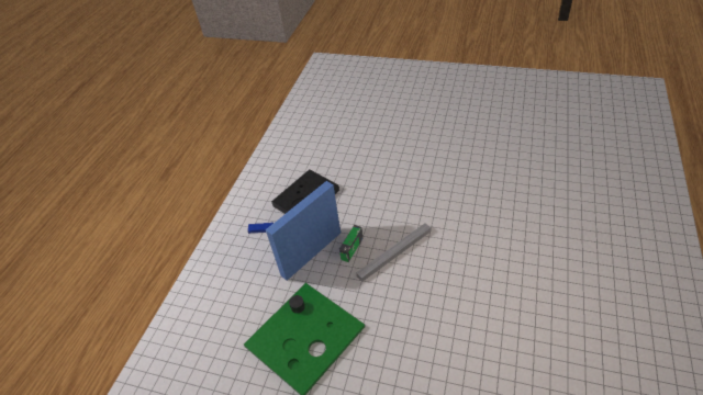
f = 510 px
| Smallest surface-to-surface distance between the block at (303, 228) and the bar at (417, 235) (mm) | 109 millimeters |
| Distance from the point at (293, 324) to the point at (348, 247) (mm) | 198 millimeters |
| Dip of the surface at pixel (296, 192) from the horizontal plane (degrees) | 3 degrees |
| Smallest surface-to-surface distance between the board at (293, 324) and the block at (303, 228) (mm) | 41 millimeters |
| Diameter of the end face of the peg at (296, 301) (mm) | 29 millimeters |
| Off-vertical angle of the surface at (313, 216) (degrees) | 0 degrees |
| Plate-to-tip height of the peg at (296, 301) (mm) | 22 millimeters |
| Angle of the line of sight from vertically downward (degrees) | 43 degrees |
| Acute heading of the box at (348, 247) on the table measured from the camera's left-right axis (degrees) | 63 degrees |
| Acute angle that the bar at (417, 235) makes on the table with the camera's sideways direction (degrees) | 39 degrees |
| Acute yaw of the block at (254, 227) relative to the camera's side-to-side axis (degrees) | 1 degree |
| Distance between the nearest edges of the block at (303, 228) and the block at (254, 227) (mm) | 107 millimeters |
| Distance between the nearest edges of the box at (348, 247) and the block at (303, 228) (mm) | 35 millimeters |
